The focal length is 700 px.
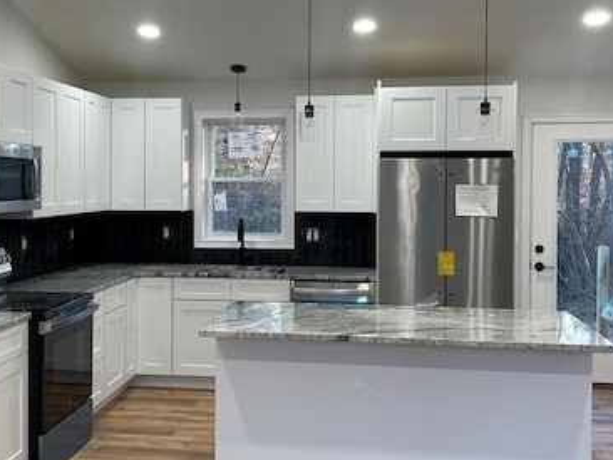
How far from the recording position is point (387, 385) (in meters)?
3.36

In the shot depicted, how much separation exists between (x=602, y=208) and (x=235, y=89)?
9.90 feet

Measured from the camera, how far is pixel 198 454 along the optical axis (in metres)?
3.99

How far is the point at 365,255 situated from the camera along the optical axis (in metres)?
5.72

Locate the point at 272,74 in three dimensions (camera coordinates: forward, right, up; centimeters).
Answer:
(561, -28, 125)

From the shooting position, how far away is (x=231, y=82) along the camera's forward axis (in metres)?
5.72

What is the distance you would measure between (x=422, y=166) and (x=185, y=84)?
86.2 inches

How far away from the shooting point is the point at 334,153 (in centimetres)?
534

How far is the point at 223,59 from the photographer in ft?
17.6

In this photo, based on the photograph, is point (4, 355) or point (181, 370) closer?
point (4, 355)

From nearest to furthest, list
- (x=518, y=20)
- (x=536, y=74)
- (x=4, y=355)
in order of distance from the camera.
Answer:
(x=4, y=355) < (x=518, y=20) < (x=536, y=74)

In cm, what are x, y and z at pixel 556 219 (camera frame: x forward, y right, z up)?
(561, 192, 8)

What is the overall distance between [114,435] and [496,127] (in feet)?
10.6

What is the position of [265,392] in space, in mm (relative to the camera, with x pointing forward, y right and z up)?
(3407, -203, -783)

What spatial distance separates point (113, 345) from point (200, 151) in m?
1.85

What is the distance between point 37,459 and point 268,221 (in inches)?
114

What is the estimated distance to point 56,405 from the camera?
368 centimetres

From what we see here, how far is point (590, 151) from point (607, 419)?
6.58 feet

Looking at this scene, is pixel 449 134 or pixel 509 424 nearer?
pixel 509 424

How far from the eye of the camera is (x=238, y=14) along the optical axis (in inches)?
184

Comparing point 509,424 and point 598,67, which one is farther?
point 598,67

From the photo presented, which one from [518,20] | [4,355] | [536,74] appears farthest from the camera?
[536,74]

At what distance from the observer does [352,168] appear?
5.33 meters
